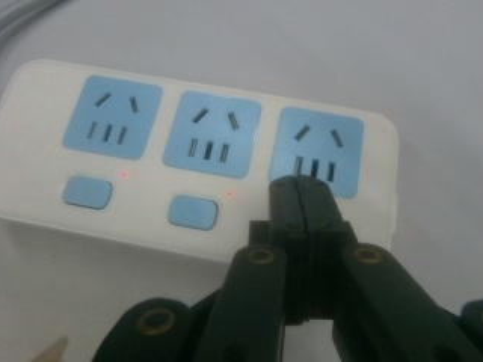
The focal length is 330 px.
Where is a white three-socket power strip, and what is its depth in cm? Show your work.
Position in the image: (174, 162)
Endpoints: (170, 250), (198, 85)
Size in the image = sqrt((198 - 170)^2 + (250 - 85)^2) = 167 px
Physical size ≈ 6.8 cm
Distance = focal length * physical size / size in the image = 330 * 6.8 / 167 = 13.4 cm
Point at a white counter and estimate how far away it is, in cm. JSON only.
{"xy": [476, 91], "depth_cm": 17.3}
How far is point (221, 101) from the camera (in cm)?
13.6
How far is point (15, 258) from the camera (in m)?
0.146
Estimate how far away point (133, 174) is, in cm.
12.7
